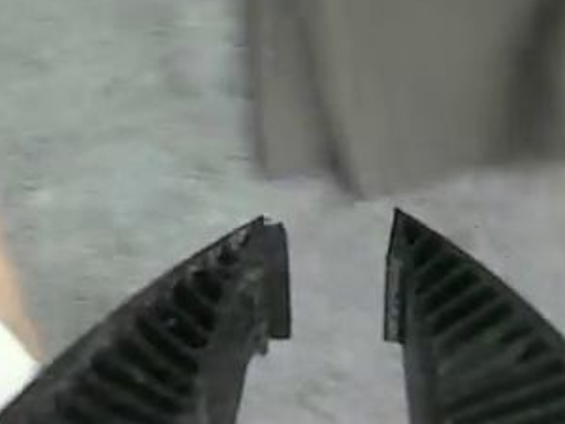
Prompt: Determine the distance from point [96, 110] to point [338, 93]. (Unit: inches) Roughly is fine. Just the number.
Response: 2

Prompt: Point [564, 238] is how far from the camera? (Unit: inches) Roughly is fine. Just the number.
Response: 9

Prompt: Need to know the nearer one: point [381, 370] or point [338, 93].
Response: point [338, 93]

